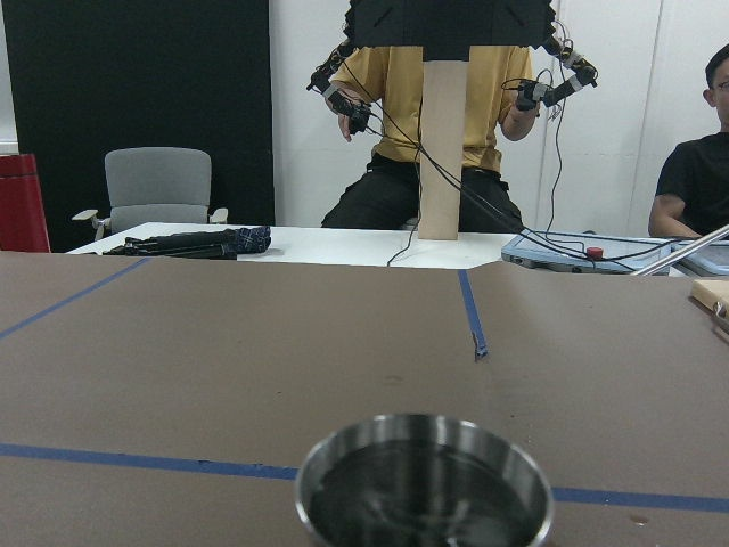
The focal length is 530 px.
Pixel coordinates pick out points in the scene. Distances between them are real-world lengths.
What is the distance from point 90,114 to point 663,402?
2.517 metres

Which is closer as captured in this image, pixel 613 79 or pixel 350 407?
pixel 350 407

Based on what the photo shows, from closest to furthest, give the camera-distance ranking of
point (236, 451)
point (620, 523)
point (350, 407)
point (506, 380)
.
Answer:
1. point (620, 523)
2. point (236, 451)
3. point (350, 407)
4. point (506, 380)

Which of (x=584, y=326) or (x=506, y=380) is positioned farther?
(x=584, y=326)

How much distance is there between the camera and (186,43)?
221.8cm

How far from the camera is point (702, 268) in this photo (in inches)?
37.76

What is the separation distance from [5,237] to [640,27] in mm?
2441

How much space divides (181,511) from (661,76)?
8.602 feet

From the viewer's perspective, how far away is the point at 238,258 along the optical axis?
1.080 meters

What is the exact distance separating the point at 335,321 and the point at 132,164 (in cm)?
208.2

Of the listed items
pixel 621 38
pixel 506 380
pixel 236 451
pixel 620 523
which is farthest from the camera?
pixel 621 38

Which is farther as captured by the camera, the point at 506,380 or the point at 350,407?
the point at 506,380

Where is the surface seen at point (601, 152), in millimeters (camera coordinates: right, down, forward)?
(1067, -560, 2386)

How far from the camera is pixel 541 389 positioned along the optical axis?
1.217 feet

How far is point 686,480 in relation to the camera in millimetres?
280

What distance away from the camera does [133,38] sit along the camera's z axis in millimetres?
2210

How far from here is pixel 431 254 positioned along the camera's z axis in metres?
1.117

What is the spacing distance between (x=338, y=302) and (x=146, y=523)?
0.309 m

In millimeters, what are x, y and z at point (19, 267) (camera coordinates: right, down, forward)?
(-423, -11, 647)

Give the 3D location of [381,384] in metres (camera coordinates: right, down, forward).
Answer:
(0.011, 0.077, 0.376)

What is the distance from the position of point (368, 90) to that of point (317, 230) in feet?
1.978

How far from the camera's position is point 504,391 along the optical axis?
14.45 inches

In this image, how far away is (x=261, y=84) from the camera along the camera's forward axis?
2277mm
